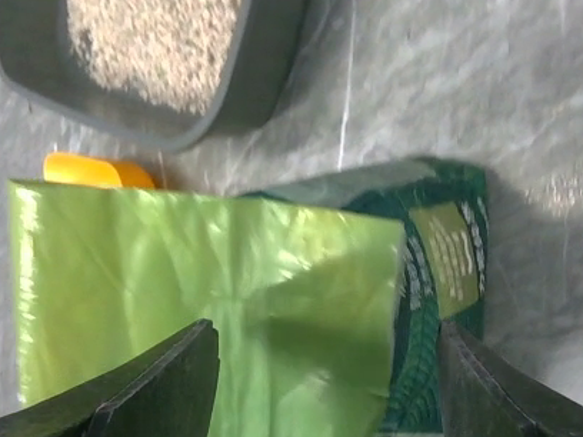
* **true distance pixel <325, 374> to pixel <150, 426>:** 6.2 cm
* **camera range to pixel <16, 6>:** 55.7 cm
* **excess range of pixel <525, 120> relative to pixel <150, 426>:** 16.7 cm
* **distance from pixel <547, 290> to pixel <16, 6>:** 53.2 cm
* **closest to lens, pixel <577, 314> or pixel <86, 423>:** pixel <86, 423>
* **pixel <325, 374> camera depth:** 15.0 cm
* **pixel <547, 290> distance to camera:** 25.5 cm
